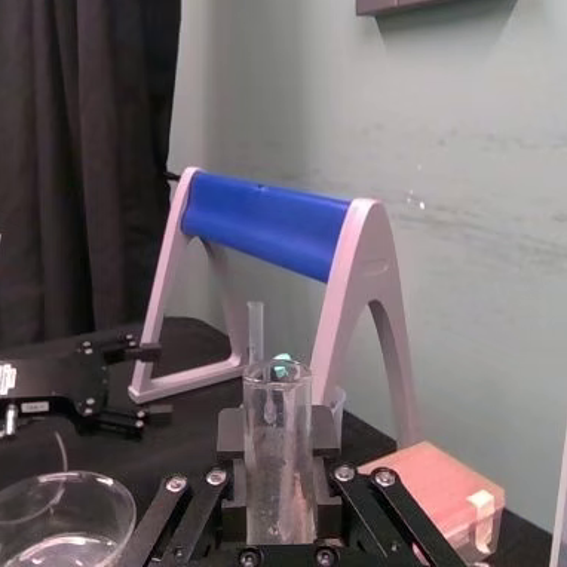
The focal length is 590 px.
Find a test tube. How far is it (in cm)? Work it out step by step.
Location: (279, 451)
Endpoints: (245, 452), (310, 451)
Apparent size = sqrt((310 - 245)^2 + (452 - 451)^2) = 65 px
Real size: about 1.7 cm
Depth = focal length * real size / apparent size = 590 * 1.7 / 65 = 15.4 cm
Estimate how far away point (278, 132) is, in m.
1.18
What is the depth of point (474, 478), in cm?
46.2
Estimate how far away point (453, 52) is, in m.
0.81
